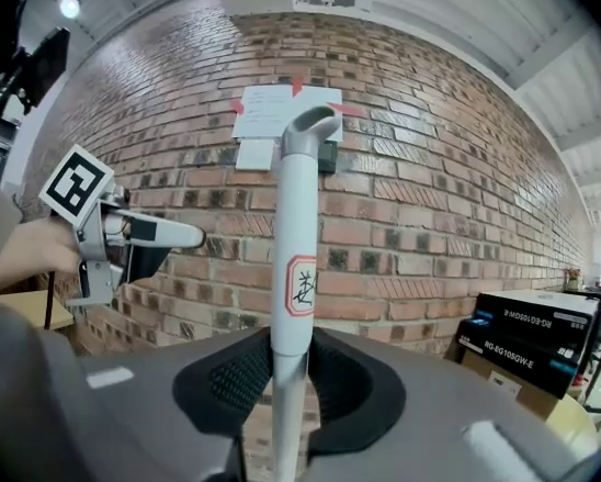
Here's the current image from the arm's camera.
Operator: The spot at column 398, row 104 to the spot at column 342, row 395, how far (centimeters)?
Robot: 67.7 centimeters
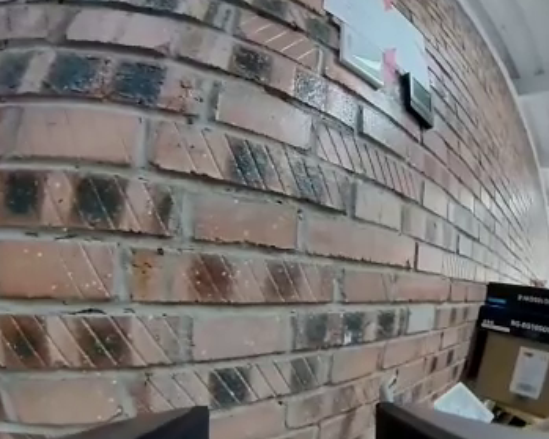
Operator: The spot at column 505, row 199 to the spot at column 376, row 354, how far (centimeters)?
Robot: 97.7 centimeters
